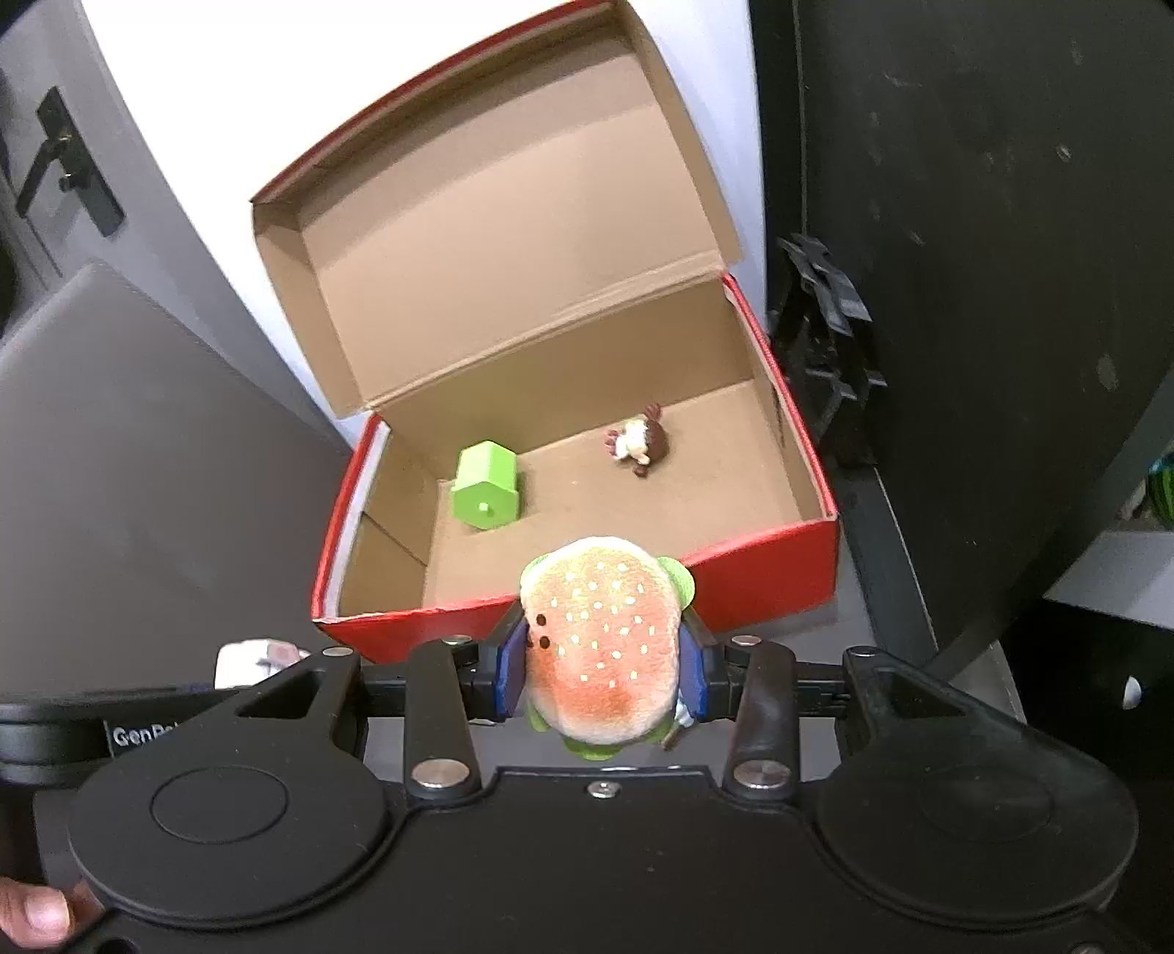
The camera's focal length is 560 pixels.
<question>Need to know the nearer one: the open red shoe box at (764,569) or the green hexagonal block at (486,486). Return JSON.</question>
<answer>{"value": "open red shoe box"}</answer>
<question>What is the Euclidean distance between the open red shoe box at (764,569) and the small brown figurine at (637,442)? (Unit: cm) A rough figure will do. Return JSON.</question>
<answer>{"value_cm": 17}</answer>
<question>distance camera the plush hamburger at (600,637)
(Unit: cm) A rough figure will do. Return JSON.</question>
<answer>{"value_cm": 12}</answer>
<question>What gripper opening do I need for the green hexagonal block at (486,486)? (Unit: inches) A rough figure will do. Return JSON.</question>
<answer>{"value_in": 2}</answer>
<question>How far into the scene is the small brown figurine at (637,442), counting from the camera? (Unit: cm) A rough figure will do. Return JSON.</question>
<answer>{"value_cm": 41}</answer>
